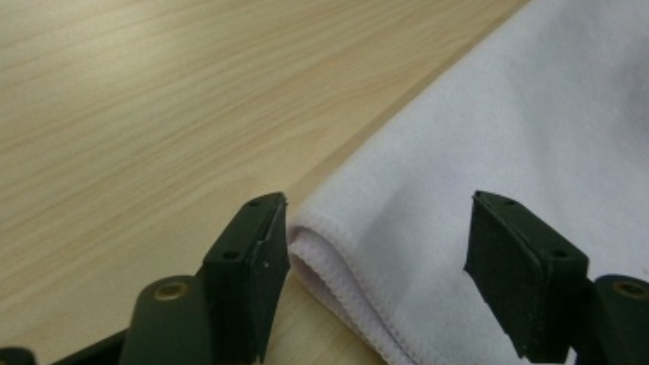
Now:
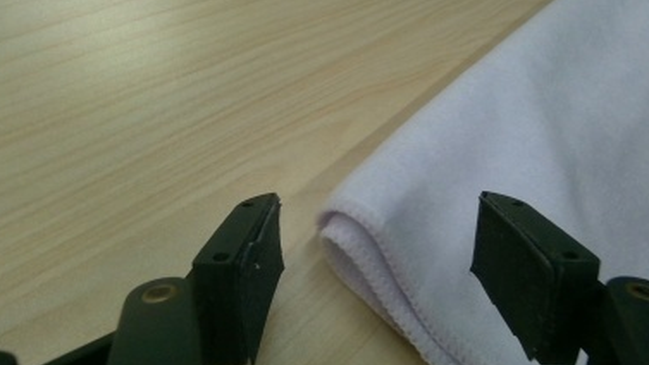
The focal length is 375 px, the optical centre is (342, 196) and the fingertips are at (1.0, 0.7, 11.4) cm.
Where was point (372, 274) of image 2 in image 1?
[341, 290]
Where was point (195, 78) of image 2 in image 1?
[179, 86]
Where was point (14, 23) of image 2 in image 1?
[11, 31]
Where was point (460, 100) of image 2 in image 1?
[436, 104]
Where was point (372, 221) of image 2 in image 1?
[337, 236]
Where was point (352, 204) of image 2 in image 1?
[317, 218]
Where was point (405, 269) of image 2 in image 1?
[374, 283]
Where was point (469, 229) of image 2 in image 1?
[444, 238]
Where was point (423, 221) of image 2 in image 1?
[393, 232]
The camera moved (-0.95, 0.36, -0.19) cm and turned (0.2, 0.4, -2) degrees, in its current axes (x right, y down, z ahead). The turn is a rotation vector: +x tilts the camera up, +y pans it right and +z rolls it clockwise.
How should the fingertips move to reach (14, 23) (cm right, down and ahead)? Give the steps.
Match in image 1: (11, 31)
Lens distortion: small
With the camera's turn undone = (11, 31) rotated by (-0.2, -0.4, 2) degrees = (13, 20)
Disparity in y = 20 - 23 = -3 px, too small to triangulate
Depth ≈ 15.4 cm
Right of the camera ≈ -13.6 cm
Down from the camera ≈ -7.2 cm
Offset = (right, down, depth) - fingertips = (-13.6, -7.2, 15.4) - (1.0, 0.7, 11.4) = (-14.6, -7.9, 4.0) cm
Between the fingers? no
